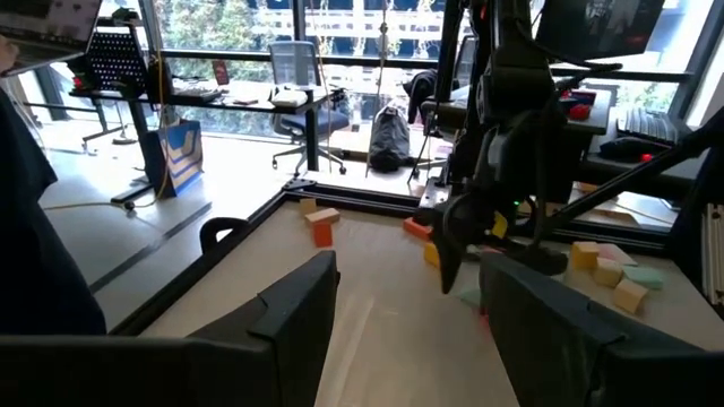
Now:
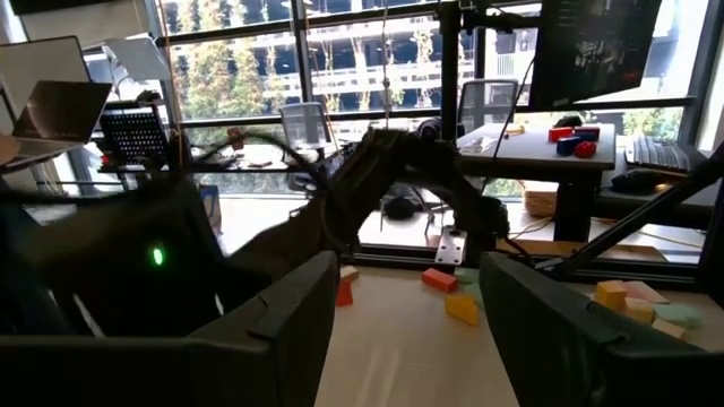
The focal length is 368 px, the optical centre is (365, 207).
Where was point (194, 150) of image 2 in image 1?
[175, 82]
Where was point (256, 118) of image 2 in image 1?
[243, 53]
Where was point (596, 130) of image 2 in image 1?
[593, 94]
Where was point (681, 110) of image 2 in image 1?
[676, 86]
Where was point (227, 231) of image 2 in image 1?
[208, 170]
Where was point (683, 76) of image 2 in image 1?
[684, 52]
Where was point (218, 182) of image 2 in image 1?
[201, 120]
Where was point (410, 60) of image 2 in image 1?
[410, 8]
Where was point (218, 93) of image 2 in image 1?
[204, 23]
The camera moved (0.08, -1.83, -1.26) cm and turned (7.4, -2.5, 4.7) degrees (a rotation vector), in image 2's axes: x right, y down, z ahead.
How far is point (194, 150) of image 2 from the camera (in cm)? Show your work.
Same point in image 1: (175, 82)
Lens distortion: small
Without the rotation = (175, 82) rotated by (-7.4, 2.5, -4.7) degrees = (193, 149)
Disparity in x = 193 - 194 = -1 px, too small to triangulate
Depth by eye: about 244.7 cm
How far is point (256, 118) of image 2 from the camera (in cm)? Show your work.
Same point in image 1: (243, 53)
Lens distortion: small
Without the rotation = (243, 53) rotated by (-7.4, 2.5, -4.7) degrees = (256, 117)
Disparity in y = 117 - 118 = -1 px, too small to triangulate
Depth by eye: about 360.5 cm
